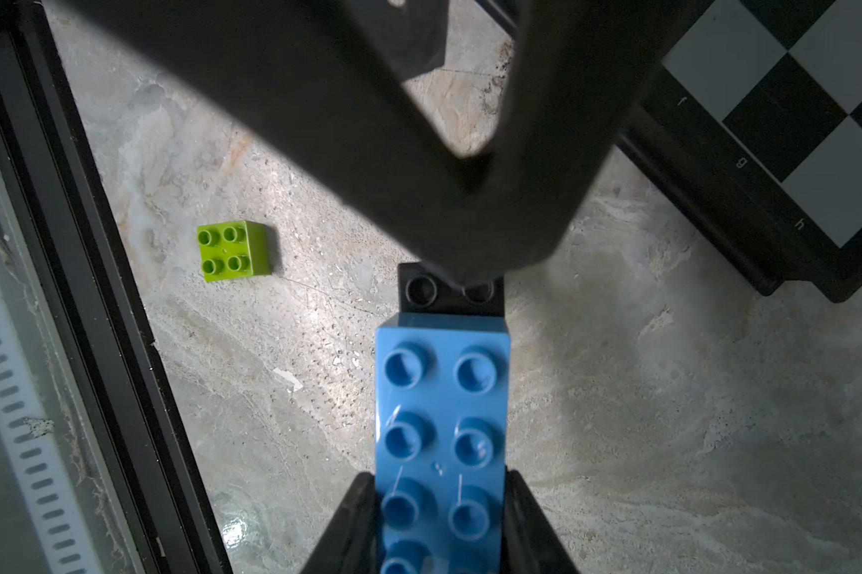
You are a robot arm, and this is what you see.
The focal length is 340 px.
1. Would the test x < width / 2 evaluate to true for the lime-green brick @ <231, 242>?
Yes.
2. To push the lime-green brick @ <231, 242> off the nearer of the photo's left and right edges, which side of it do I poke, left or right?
Right.
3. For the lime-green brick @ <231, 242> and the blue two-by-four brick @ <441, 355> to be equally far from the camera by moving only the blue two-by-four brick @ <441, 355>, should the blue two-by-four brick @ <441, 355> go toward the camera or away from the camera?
Away from the camera.
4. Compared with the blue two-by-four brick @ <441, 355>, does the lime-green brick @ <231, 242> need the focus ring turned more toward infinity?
Yes.
